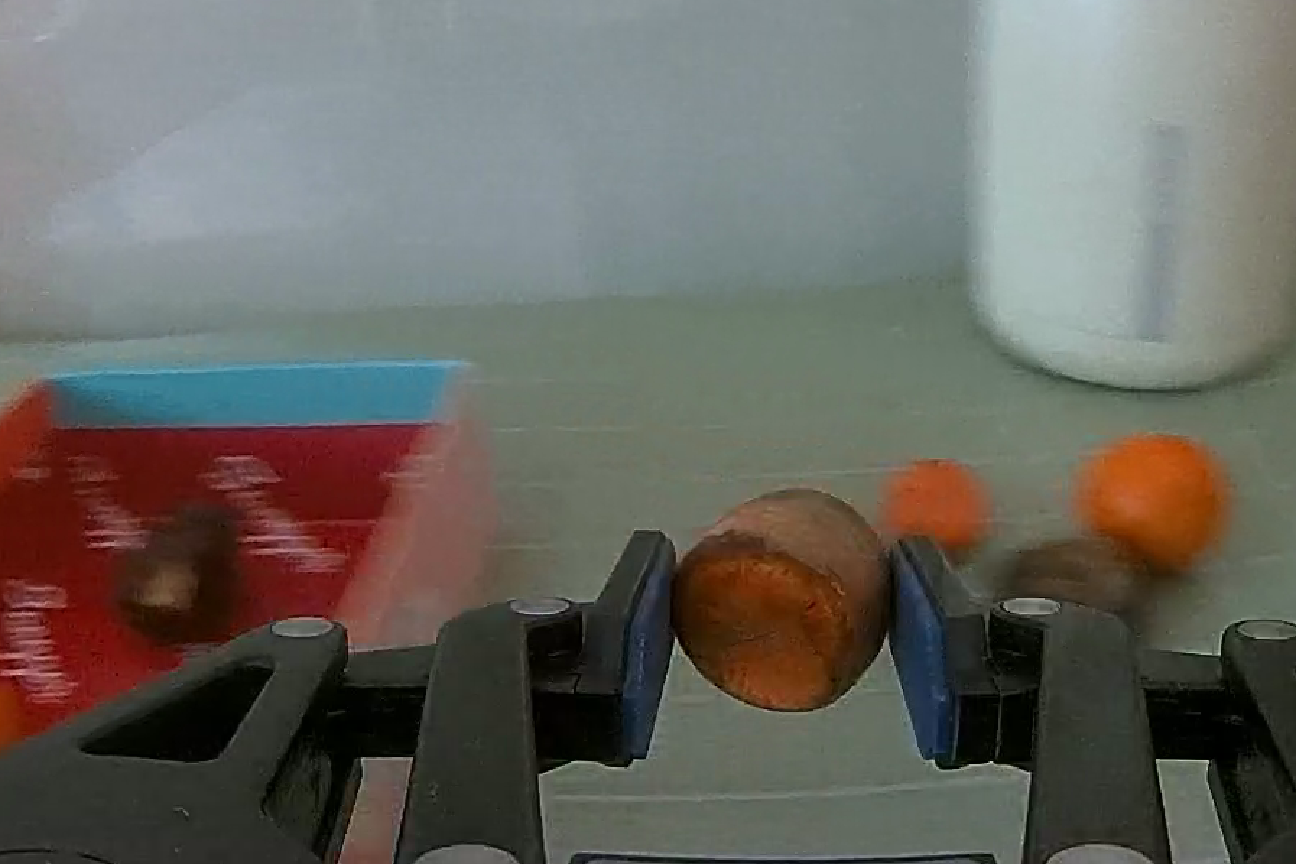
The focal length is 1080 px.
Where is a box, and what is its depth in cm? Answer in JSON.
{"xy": [347, 473], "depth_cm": 32.3}
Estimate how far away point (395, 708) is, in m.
0.089
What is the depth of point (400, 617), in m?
0.229
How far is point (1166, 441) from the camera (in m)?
0.282
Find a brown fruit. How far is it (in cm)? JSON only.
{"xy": [780, 603], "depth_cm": 12.2}
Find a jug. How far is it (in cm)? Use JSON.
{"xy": [1149, 22], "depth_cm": 33.0}
